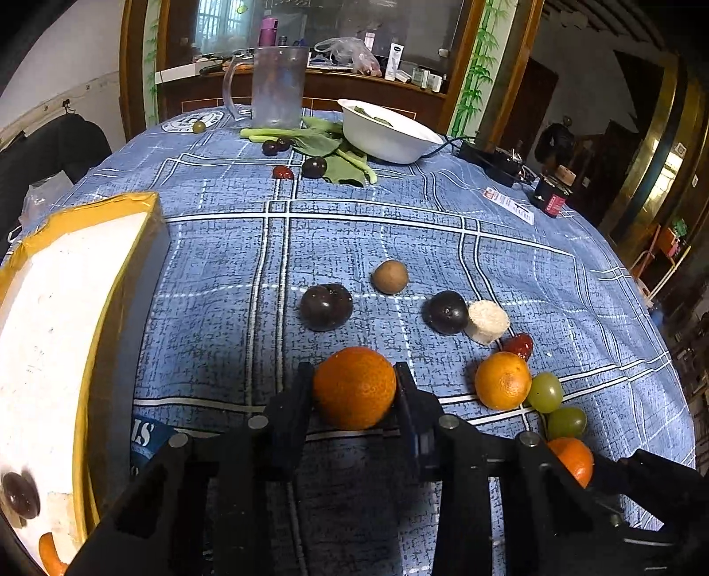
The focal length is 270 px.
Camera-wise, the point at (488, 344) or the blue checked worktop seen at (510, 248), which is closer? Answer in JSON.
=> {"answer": "point at (488, 344)"}
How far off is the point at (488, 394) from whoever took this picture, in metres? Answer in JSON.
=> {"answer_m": 0.121}
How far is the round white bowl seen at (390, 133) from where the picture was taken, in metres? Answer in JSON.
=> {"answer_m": 0.270}
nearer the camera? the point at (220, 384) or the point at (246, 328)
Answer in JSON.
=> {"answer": "point at (220, 384)"}
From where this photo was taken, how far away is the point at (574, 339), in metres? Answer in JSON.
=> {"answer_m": 0.173}
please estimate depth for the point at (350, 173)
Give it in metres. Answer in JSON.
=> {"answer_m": 0.279}
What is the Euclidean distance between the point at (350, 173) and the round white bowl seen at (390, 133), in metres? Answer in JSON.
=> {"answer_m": 0.069}
